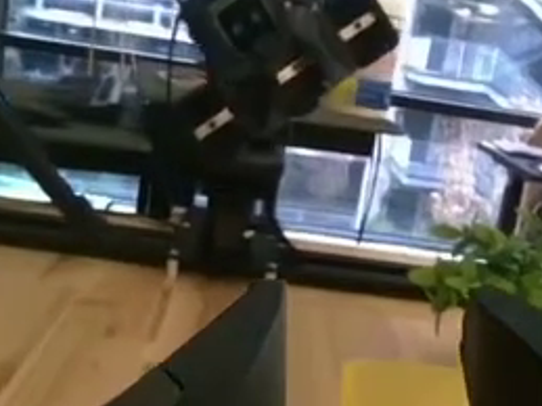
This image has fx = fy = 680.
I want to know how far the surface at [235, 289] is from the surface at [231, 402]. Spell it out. sixty-six centimetres
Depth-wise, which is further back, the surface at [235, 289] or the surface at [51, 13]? the surface at [51, 13]
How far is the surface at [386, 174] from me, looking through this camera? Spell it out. three hundred sixty-one centimetres
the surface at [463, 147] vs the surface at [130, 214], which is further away the surface at [463, 147]
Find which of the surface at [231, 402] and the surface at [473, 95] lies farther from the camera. the surface at [473, 95]
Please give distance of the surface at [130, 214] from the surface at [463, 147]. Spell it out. two hundred ninety-five centimetres
